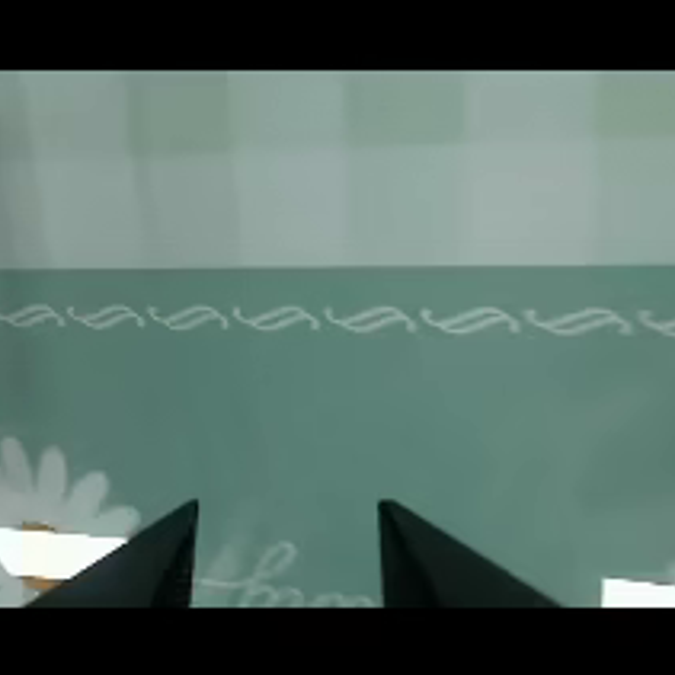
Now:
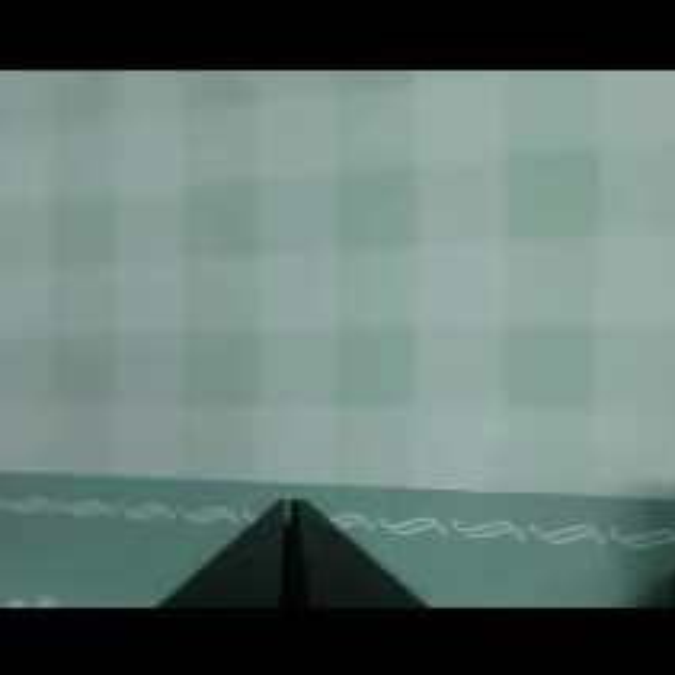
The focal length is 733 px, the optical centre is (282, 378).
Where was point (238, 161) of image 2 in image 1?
out of view
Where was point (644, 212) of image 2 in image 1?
out of view
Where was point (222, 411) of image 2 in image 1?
[212, 178]
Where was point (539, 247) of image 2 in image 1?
out of view
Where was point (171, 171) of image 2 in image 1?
out of view
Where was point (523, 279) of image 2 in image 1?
out of view
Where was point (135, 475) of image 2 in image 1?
[98, 268]
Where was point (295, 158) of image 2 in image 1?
out of view
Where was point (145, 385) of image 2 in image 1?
[104, 141]
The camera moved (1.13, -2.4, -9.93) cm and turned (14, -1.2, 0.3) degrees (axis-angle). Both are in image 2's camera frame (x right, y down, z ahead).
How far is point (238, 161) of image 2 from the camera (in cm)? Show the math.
Same point in image 1: out of view, so can't triangulate
Estimated depth: about 38.4 cm
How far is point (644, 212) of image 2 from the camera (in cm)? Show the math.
Same point in image 1: out of view, so can't triangulate
Estimated depth: about 33.5 cm
